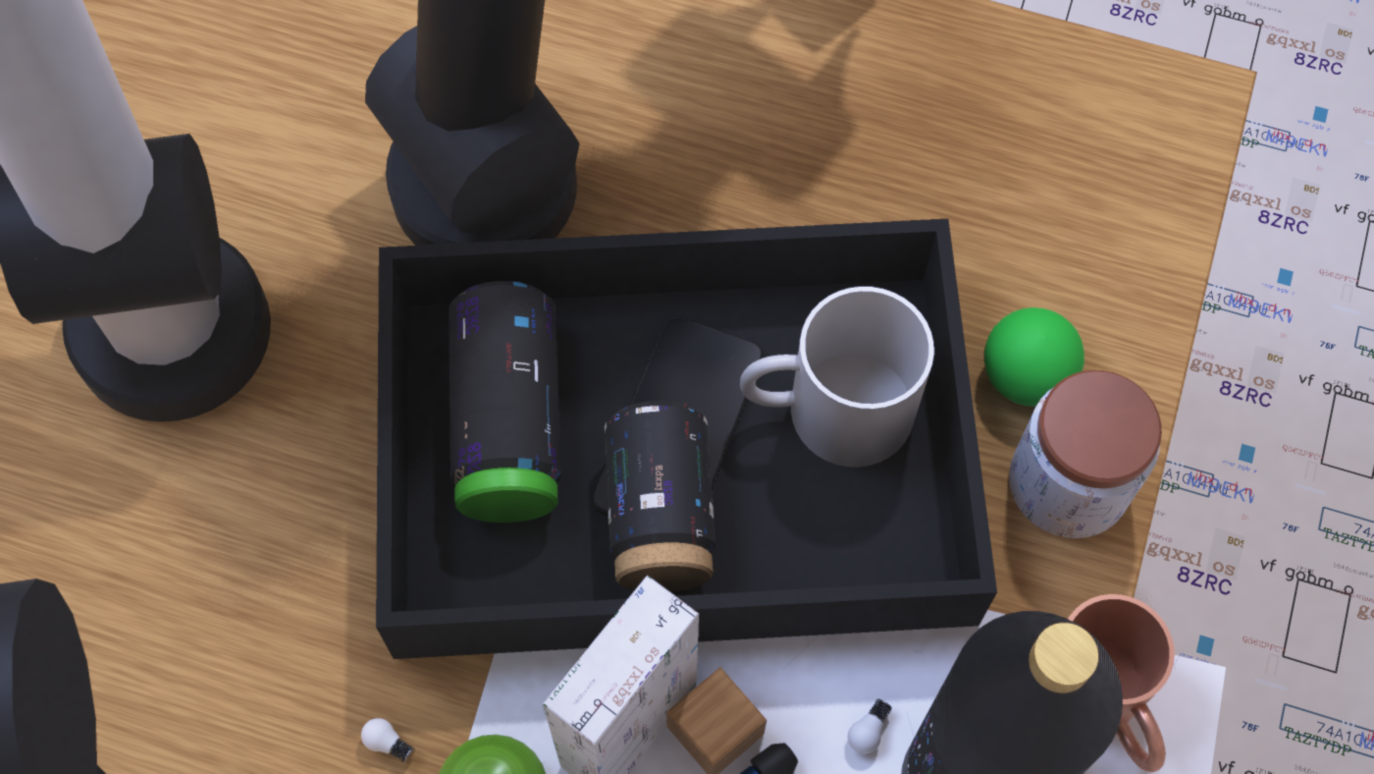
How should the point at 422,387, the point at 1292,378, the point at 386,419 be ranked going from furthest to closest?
the point at 1292,378 → the point at 422,387 → the point at 386,419

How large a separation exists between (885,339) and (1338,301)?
104.4 centimetres

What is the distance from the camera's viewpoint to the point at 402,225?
4.247ft

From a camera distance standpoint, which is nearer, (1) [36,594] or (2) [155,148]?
(1) [36,594]

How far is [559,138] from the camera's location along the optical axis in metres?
1.22

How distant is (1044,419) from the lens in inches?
45.00

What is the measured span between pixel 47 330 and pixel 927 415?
2.010 ft

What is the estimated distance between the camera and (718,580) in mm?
1205

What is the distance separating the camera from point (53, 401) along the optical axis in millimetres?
1259

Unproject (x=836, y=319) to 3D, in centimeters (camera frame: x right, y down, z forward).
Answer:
(9.8, -4.4, 120.7)

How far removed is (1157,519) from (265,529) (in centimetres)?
108.9

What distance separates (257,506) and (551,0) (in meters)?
0.45

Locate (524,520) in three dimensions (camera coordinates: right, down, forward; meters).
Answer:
(-0.107, 0.088, 1.212)

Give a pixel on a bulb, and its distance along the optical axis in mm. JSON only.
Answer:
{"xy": [386, 740], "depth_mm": 1151}

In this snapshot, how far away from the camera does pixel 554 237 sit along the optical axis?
1.30m

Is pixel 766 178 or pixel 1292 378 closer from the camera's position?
pixel 766 178

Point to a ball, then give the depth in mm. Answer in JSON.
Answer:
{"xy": [1031, 354], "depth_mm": 1207}

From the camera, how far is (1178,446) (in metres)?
2.01

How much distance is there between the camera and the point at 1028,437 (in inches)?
45.99
